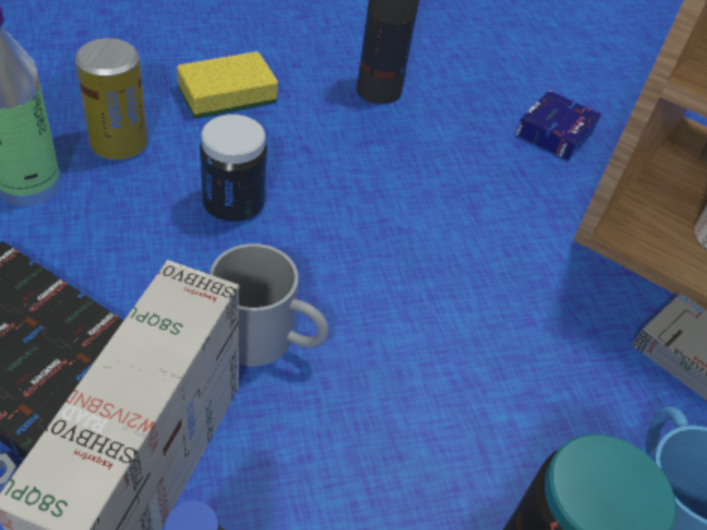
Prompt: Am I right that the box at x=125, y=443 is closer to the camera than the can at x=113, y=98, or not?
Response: Yes

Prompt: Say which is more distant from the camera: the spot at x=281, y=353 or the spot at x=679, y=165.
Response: The spot at x=679, y=165

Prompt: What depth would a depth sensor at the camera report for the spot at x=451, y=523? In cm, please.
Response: 64 cm

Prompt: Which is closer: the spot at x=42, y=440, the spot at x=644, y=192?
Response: The spot at x=42, y=440

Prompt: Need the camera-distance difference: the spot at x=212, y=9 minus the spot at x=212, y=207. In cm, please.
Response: 29 cm

